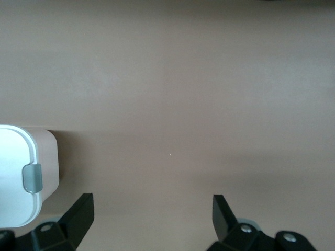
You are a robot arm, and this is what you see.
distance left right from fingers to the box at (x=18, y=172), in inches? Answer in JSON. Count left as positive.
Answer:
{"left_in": 12.6}
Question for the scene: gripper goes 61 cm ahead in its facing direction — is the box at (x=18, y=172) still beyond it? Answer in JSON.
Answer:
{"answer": false}
